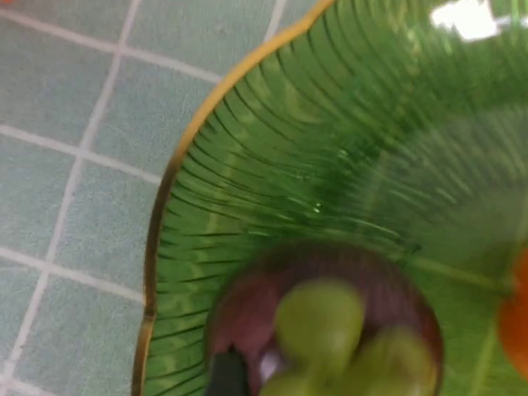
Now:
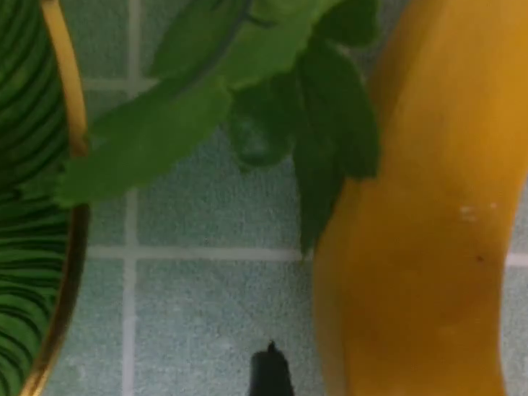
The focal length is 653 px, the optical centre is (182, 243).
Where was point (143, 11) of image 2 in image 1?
out of view
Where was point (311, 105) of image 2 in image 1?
out of view
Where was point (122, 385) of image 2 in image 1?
out of view
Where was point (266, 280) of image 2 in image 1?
out of view
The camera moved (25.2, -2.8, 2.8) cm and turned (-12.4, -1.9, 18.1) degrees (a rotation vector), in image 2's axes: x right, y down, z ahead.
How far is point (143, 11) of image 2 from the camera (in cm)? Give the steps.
Same point in image 1: out of view, so can't triangulate
Estimated depth ≈ 16.2 cm
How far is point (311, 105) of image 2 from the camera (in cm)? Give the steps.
Same point in image 1: out of view, so can't triangulate
Estimated depth ≈ 13.6 cm
